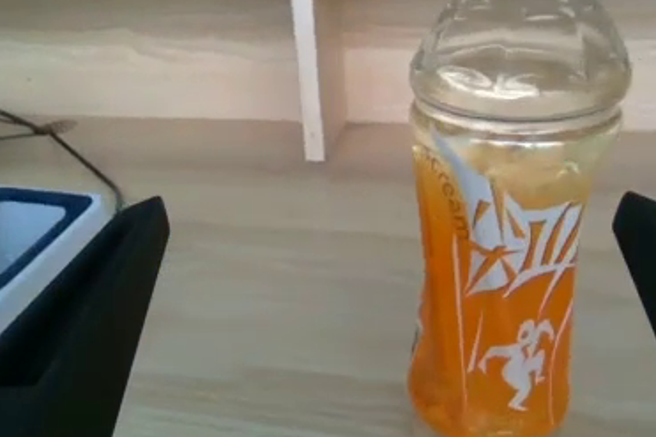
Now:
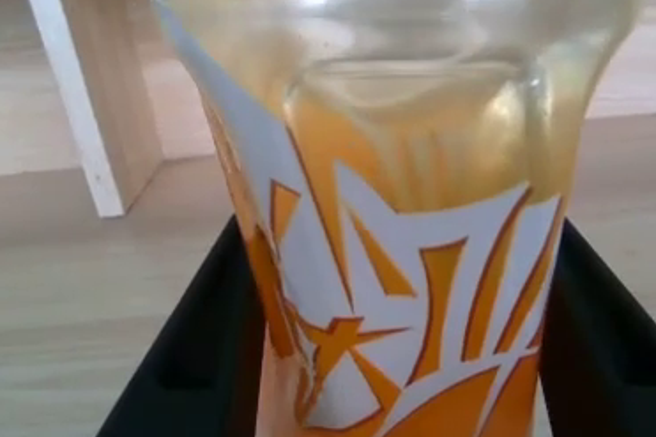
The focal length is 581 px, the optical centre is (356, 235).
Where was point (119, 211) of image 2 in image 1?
[321, 158]
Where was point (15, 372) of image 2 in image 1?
[271, 254]
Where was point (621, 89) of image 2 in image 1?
out of view
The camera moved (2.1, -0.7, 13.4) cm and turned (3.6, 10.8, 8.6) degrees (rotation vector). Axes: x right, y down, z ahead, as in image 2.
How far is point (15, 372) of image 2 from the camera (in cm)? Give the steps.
In image 1: (271, 254)
Lens distortion: small
With the camera's turn undone = (271, 254) rotated by (-3.6, -10.8, -8.6) degrees = (161, 314)
Shift in x = 161 - 15 = 146 px
Pixels from centre = 161 - 356 = -195 px
Depth = (focal length × move right - pixels from centre × move ahead) / shift = (581 × 2.1 - (-195) × 13.4) / 146 = (1220.1 - (-2613)) / 146 = 3833.1 / 146 = 26.3 cm
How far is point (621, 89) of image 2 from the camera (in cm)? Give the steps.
In image 1: out of view, so can't triangulate
Estimated depth ≈ 43.0 cm
